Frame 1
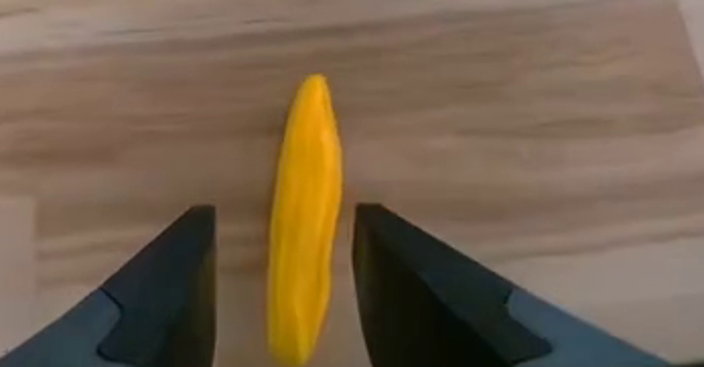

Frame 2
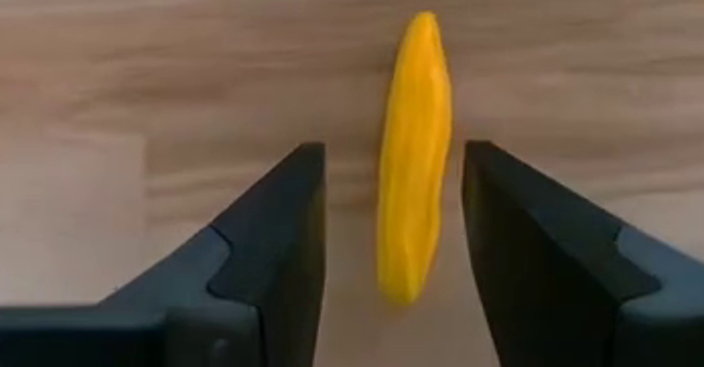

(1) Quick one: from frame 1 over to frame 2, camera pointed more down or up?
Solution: down
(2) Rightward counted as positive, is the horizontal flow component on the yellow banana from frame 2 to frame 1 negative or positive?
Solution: negative
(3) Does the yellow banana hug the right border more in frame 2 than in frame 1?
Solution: yes
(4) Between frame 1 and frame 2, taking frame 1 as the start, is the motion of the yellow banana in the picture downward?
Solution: no
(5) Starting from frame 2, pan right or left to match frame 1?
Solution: right
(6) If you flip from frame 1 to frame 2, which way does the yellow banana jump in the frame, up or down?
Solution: up
